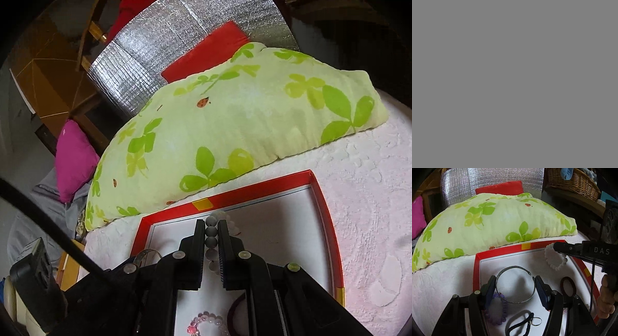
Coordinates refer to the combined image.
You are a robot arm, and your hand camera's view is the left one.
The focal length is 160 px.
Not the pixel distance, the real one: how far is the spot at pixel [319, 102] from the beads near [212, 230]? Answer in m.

0.193

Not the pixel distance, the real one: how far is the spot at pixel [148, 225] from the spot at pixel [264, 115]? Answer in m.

0.253

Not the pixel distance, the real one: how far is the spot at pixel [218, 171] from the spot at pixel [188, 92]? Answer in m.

0.194

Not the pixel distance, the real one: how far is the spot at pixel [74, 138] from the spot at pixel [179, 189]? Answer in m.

0.749

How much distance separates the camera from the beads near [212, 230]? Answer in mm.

120

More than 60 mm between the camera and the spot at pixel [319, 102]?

yes

